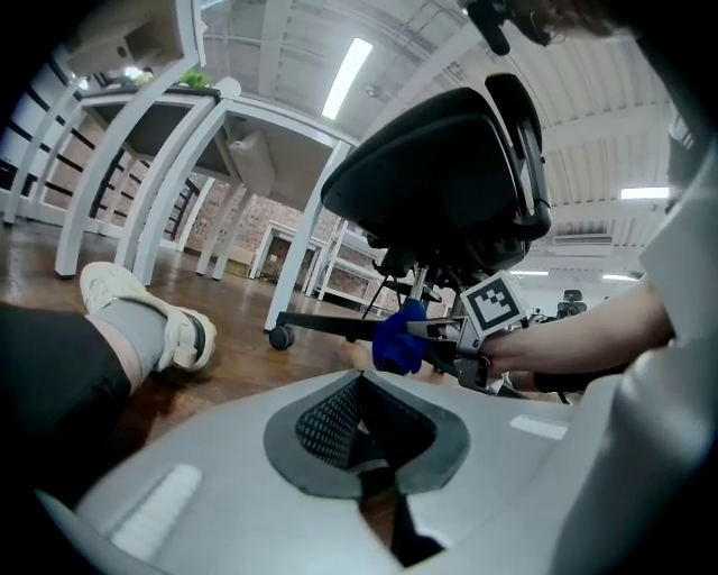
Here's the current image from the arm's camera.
From the camera, the caster at <281, 335> is more distant than the black office chair at <449, 180> by 174 mm.
The depth of the black chair leg at <332, 326> is 415 mm.
Between the surface at <503, 307> and the surface at <348, 131>, the object deeper in the scene is the surface at <348, 131>.
